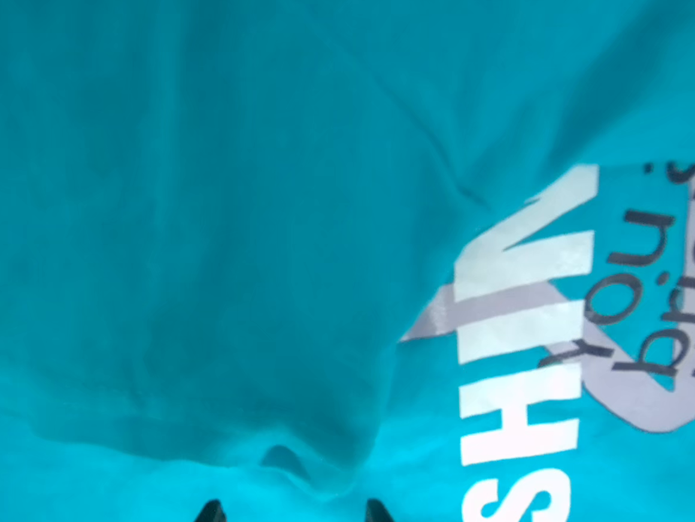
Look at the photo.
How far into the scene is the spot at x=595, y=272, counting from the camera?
About 10.5 cm.
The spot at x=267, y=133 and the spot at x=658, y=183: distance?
About 8.5 cm.
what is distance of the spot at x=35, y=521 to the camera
About 10.7 cm.
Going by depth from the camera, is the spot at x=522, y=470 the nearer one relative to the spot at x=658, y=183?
No.
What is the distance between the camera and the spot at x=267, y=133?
About 8.3 cm.
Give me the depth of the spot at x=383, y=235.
About 9.2 cm.
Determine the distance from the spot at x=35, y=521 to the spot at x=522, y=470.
About 14.9 cm.
